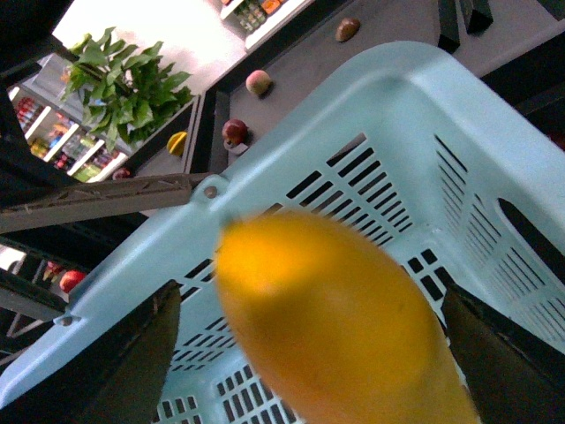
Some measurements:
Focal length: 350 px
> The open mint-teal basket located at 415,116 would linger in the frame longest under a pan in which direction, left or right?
Right
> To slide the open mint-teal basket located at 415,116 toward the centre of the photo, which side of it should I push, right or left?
Right
